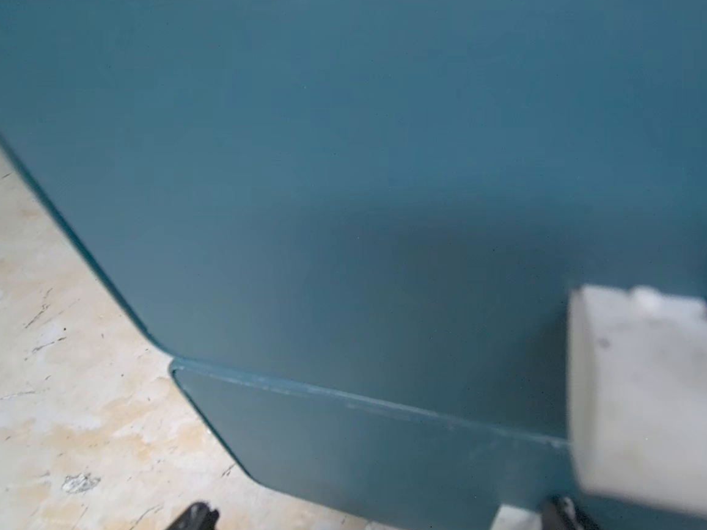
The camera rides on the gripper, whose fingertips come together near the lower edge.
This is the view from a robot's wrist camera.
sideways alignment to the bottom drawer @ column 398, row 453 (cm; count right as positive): 0.8
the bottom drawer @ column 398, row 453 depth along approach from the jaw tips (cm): 1.2
